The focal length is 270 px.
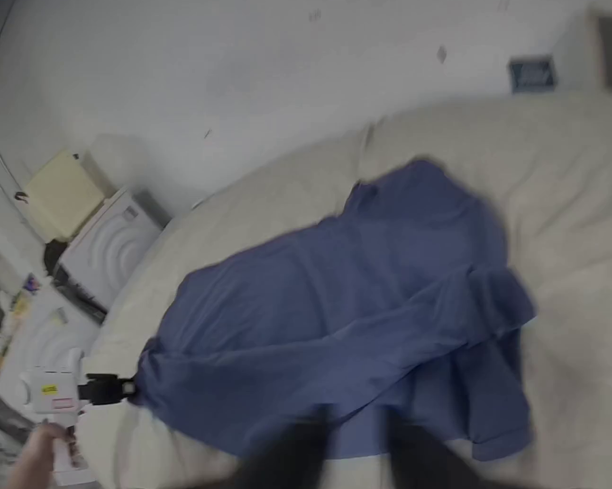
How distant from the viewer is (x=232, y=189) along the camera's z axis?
38.05 inches

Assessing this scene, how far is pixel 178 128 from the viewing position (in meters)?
1.14

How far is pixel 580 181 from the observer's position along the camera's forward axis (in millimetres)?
220

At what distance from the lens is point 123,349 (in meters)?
0.60

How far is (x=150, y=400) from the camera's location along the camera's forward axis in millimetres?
372

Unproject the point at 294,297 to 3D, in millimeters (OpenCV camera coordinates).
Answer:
(-16, 70, 352)

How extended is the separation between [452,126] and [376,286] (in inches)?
17.53

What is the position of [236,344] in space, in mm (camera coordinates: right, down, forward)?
(-101, 135, 352)

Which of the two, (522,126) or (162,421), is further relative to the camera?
(522,126)

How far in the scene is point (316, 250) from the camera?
1.302 ft

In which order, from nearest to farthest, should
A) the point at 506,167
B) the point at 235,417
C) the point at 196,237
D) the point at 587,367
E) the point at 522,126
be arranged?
the point at 587,367, the point at 235,417, the point at 506,167, the point at 522,126, the point at 196,237

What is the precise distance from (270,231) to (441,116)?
494 millimetres

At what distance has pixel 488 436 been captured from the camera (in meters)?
0.12

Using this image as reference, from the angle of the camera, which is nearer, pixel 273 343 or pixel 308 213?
pixel 273 343

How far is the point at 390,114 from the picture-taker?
0.73 meters

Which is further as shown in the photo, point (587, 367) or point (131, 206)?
point (131, 206)

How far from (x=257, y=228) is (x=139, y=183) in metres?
1.30

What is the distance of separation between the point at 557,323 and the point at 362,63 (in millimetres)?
942

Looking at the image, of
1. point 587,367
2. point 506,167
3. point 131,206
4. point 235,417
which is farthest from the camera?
point 131,206

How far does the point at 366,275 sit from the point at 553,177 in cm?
29.4

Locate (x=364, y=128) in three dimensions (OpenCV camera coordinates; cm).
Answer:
(15.4, -33.7, 72.7)

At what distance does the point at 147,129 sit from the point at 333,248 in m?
1.31

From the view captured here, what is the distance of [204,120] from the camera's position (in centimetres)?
109.0
